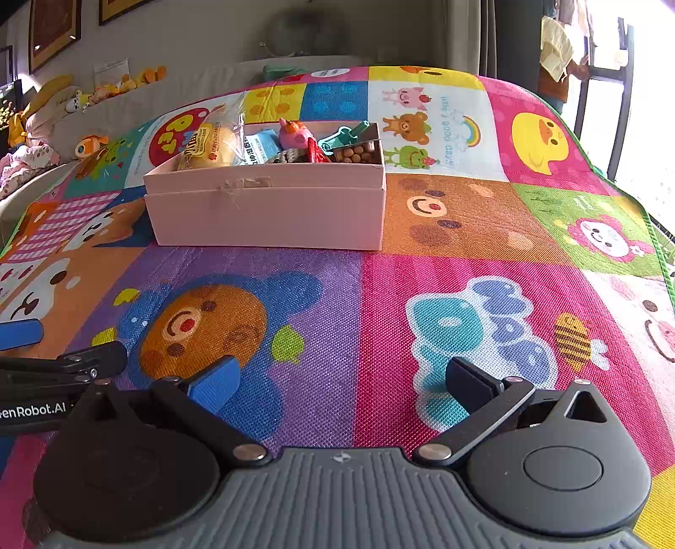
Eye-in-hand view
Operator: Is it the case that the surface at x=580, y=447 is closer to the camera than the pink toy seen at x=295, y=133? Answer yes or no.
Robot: yes
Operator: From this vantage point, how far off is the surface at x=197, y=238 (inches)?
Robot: 9.4 inches
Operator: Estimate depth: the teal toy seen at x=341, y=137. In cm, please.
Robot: 29.4 centimeters
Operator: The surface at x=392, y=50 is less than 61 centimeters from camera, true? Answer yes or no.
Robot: no
